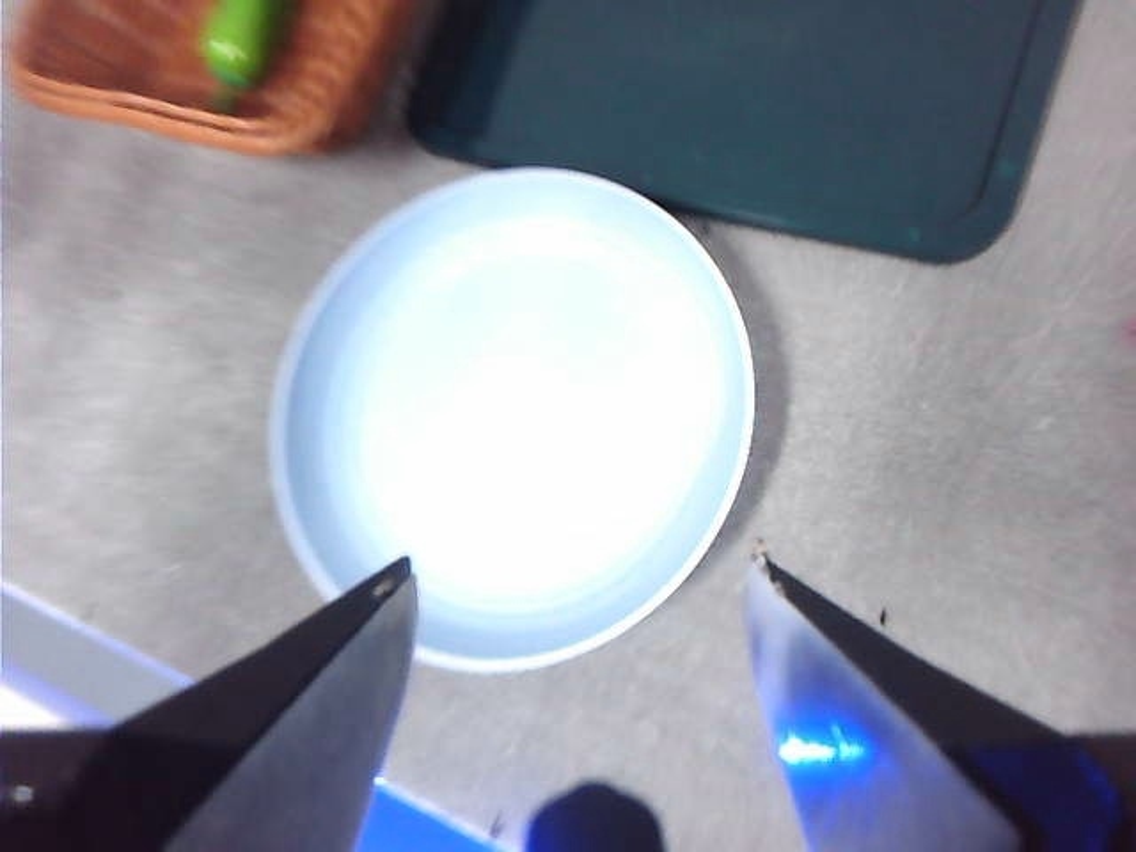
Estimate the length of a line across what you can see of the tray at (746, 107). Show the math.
Actual size ≈ 26.0 cm
Edge pixels: (412, 132), (1039, 132)
Size in pixels = 1039 − 412 = 627 px
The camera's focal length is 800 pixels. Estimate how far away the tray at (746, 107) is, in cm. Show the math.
Distance from the camera = focal length × actual size ÷ size in pixels = 800 × 26.0 ÷ 627 = 33.2 cm
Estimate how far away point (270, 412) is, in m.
0.366
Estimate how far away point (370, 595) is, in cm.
11.1
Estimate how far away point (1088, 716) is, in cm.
25.9
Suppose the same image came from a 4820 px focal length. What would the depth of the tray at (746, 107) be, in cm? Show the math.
Distance from the camera = focal length × actual size ÷ size in pixels = 4820 × 26.0 ÷ 627 = 199.9 cm
